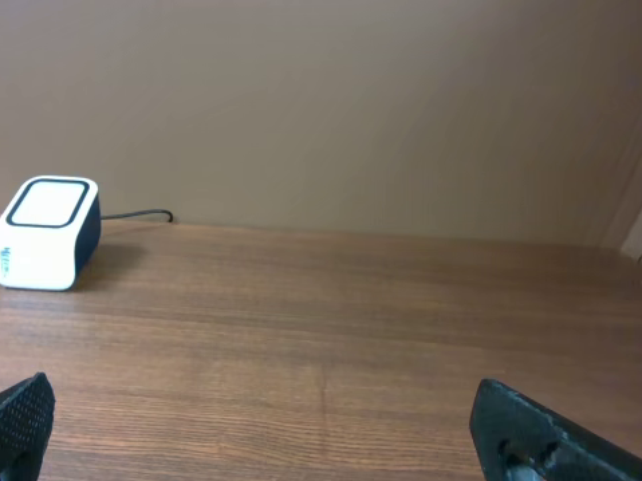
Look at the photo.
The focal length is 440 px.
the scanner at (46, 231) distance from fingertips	42.0 centimetres
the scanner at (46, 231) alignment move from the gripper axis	left 22.6 centimetres and down 10.7 centimetres
